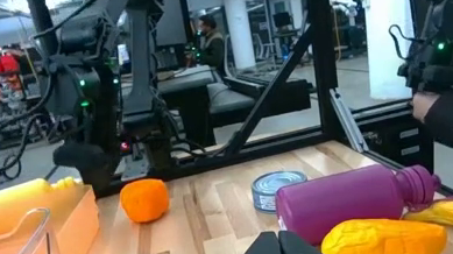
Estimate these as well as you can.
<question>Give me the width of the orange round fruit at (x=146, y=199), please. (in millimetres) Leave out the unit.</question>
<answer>71</answer>
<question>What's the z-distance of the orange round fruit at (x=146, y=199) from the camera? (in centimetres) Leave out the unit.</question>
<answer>56.8</answer>
